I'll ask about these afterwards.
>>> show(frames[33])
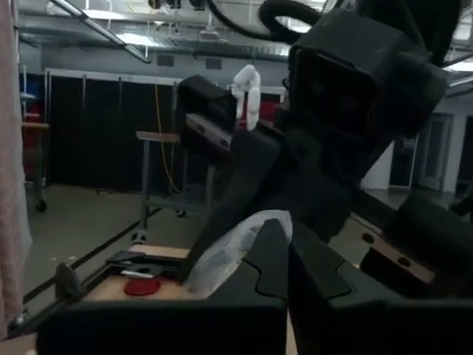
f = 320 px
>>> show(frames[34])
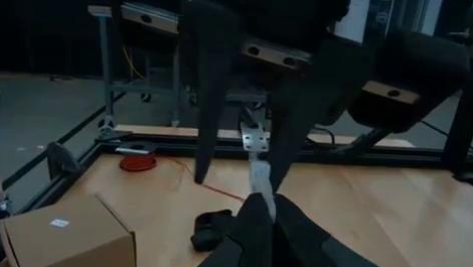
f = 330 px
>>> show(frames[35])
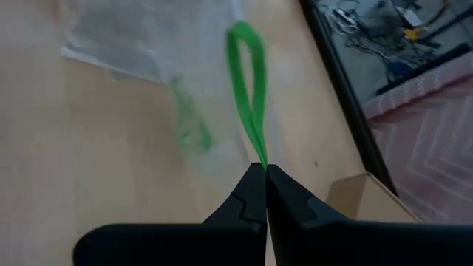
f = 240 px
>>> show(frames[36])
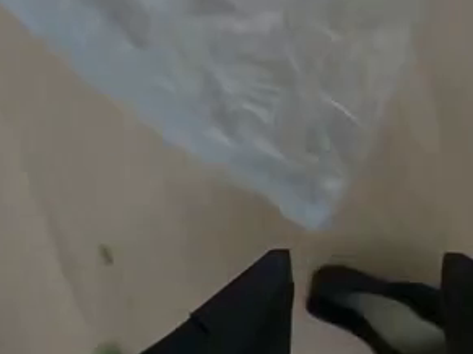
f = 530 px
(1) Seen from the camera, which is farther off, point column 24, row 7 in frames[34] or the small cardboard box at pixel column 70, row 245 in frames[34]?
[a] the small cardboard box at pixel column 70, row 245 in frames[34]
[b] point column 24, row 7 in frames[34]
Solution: b
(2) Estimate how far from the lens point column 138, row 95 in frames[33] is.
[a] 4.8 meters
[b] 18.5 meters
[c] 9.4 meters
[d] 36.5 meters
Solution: a
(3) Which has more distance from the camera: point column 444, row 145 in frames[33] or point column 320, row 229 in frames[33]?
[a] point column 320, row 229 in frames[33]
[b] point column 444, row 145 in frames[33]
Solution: b
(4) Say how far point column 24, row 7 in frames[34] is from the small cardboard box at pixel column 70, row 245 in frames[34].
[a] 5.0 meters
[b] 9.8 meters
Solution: a
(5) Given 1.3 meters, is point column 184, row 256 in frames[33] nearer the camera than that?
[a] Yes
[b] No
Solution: a
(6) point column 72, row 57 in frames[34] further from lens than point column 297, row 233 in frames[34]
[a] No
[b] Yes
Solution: b
